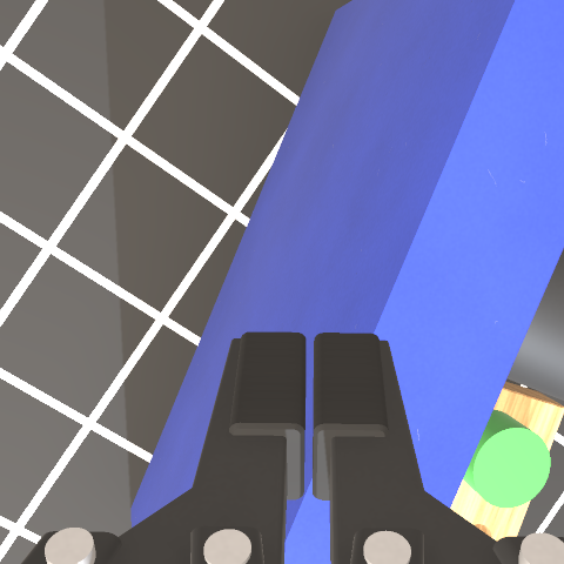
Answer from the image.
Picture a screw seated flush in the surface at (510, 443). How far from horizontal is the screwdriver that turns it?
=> 90°.
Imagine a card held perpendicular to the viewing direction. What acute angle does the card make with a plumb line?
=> 75°.
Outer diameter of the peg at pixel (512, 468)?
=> 0.028 m.
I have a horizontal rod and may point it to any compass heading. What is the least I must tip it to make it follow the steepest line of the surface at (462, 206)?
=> 0°.
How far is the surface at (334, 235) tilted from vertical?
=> 0°.
